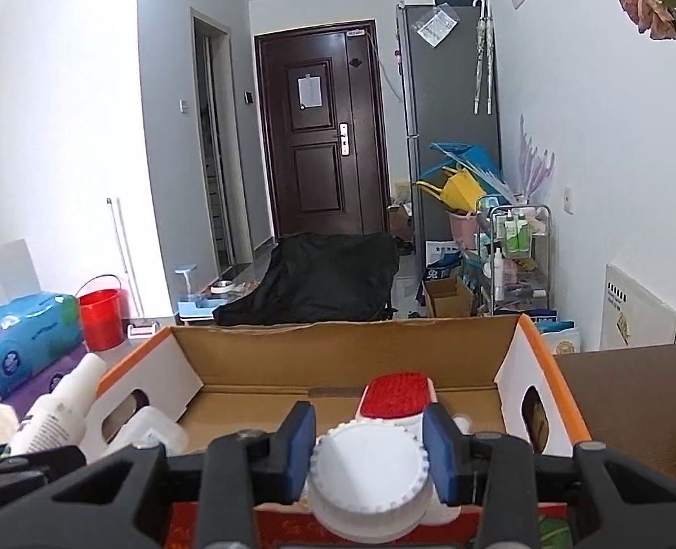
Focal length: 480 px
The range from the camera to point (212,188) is 3.6 metres.
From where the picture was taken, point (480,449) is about 0.1 metres away.
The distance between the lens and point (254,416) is 0.4 metres.
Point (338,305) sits 1.6 metres from the camera.
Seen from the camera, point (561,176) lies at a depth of 1.6 metres.
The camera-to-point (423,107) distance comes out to 2.8 metres.
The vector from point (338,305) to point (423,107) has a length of 1.7 metres.
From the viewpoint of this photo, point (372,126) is 4.5 metres away.
